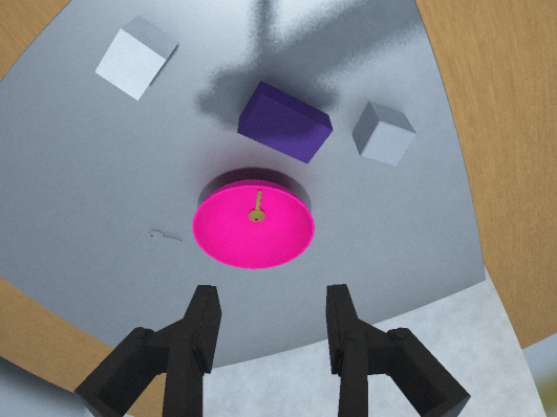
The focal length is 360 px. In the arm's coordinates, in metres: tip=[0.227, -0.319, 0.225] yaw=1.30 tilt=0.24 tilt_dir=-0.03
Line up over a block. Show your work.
Block: at (284, 123)
Going straight down, the gripper lands at: (267, 60)
Error right in the picture ≈ 0.015 m
Error up in the picture ≈ -0.053 m
Picture right, in the arm's axes = (cos(yaw), sin(yaw)) = (cos(1.30), sin(1.30)) = (0.267, 0.964)
Picture up, in the arm's axes = (-sin(yaw), cos(yaw)) = (-0.964, 0.267)
Move = error right * picture right + error up * picture up = 0.015 * (0.267, 0.964) + (-0.053) * (-0.964, 0.267) = (0.055, 0.000) m
New position = tip + move = (0.227, -0.319) + (0.055, 0.000) = (0.282, -0.319) m
Distance to move = sqrt(0.055^2 + 0.000^2) = 0.055 m
Lined up to begin with (within 0.02 m)? 0.055 >= 0.02, so no
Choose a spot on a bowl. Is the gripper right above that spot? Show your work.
Bowl: at (252, 238)
Going straight down, the gripper lands at: (267, 60)
Error right in the picture ≈ -0.036 m
Error up in the picture ≈ -0.241 m
Picture right, in the arm's axes = (cos(yaw), sin(yaw)) = (cos(1.30), sin(1.30)) = (0.267, 0.964)
Picture up, in the arm's axes = (-sin(yaw), cos(yaw)) = (-0.964, 0.267)
Move = error right * picture right + error up * picture up = -0.036 * (0.267, 0.964) + (-0.241) * (-0.964, 0.267) = (0.223, -0.099) m
New position = tip + move = (0.227, -0.319) + (0.223, -0.099) = (0.450, -0.418) m
Distance to move = sqrt(0.223^2 + (-0.099)^2) = 0.244 m
Lined up (within 0.02 m)? 0.244 >= 0.02, so no
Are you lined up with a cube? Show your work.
Cube: at (135, 56)
Going straight down, the gripper lands at: (267, 60)
Error right in the picture ≈ -0.111 m
Error up in the picture ≈ 0.034 m
Picture right, in the arm's axes = (cos(yaw), sin(yaw)) = (cos(1.30), sin(1.30)) = (0.267, 0.964)
Picture up, in the arm's axes = (-sin(yaw), cos(yaw)) = (-0.964, 0.267)
Move = error right * picture right + error up * picture up = -0.111 * (0.267, 0.964) + 0.034 * (-0.964, 0.267) = (-0.062, -0.098) m
New position = tip + move = (0.227, -0.319) + (-0.062, -0.098) = (0.165, -0.417) m
Distance to move = sqrt((-0.062)^2 + (-0.098)^2) = 0.116 m
Lined up (within 0.02 m)? 0.116 >= 0.02, so no
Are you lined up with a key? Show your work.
Key: at (257, 212)
Going straight down, the gripper lands at: (267, 60)
Error right in the picture ≈ -0.024 m
Error up in the picture ≈ -0.197 m
Picture right, in the arm's axes = (cos(yaw), sin(yaw)) = (cos(1.30), sin(1.30)) = (0.267, 0.964)
Picture up, in the arm's axes = (-sin(yaw), cos(yaw)) = (-0.964, 0.267)
Move = error right * picture right + error up * picture up = -0.024 * (0.267, 0.964) + (-0.197) * (-0.964, 0.267) = (0.183, -0.076) m
New position = tip + move = (0.227, -0.319) + (0.183, -0.076) = (0.410, -0.395) m
Distance to move = sqrt(0.183^2 + (-0.076)^2) = 0.198 m
Lined up (within 0.02 m)? 0.198 >= 0.02, so no
